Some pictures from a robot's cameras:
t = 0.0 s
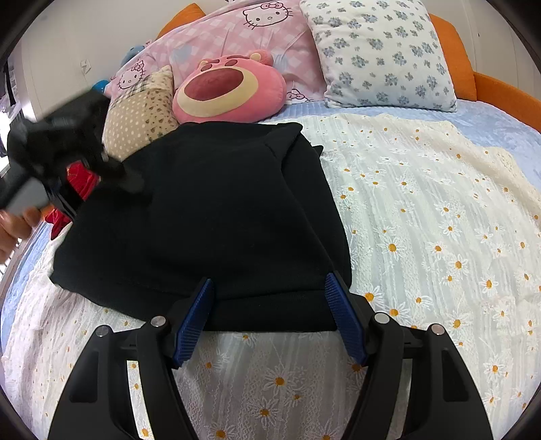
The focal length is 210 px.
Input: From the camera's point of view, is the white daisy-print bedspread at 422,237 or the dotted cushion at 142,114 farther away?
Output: the dotted cushion
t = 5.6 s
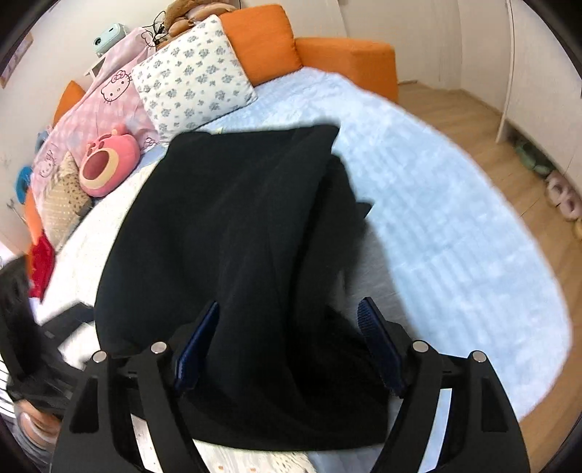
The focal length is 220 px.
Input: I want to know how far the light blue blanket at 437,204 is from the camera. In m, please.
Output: 0.221m
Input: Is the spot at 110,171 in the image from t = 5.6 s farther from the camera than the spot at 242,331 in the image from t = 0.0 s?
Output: yes
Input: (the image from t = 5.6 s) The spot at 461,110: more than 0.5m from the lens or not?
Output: yes
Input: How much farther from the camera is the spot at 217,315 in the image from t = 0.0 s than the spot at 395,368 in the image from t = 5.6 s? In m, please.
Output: 0.040m
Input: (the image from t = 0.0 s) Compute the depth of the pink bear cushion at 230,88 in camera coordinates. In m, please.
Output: 0.426m
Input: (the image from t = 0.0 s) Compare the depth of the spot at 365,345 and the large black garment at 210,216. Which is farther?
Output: the large black garment at 210,216
